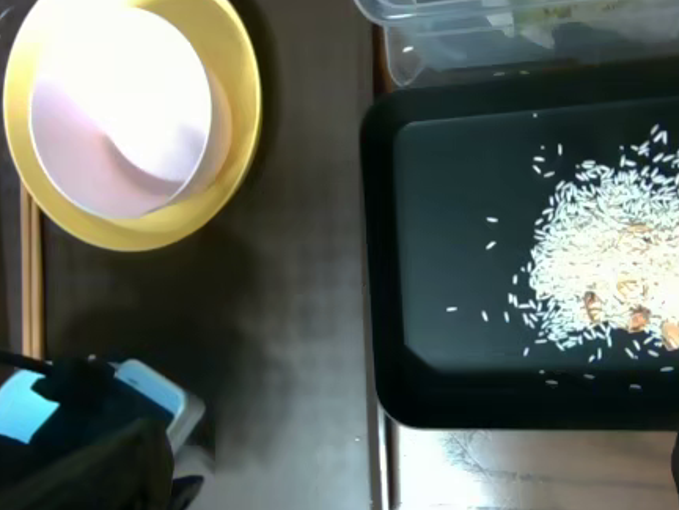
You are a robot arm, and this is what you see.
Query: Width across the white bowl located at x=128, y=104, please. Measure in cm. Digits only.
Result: 12.1
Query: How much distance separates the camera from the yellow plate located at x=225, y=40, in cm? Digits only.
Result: 31.3
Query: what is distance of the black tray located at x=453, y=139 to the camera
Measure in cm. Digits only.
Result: 30.6
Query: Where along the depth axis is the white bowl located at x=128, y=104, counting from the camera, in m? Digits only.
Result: 0.337
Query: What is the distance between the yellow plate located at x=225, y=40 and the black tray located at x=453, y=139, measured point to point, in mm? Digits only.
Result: 154
